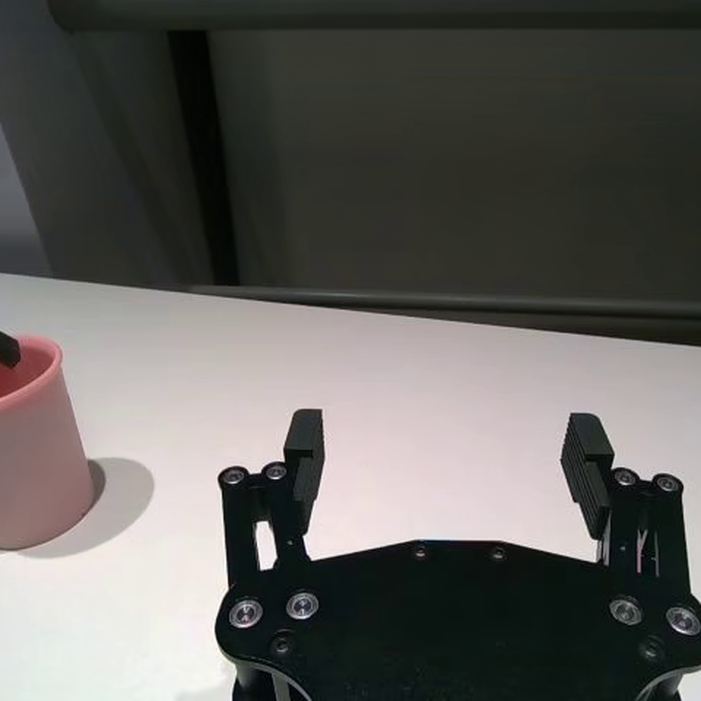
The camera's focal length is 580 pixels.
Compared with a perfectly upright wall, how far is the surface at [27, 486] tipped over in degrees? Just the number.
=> 5
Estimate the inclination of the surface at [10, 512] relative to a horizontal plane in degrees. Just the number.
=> 86
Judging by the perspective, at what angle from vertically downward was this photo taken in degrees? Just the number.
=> 60
